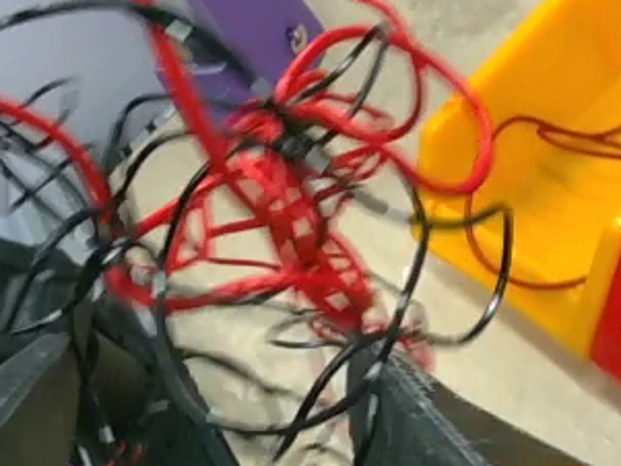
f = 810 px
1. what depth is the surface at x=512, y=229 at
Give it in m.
About 0.447 m.
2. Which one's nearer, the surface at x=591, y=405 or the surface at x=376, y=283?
The surface at x=591, y=405.
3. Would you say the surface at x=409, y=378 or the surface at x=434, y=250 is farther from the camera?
The surface at x=434, y=250.
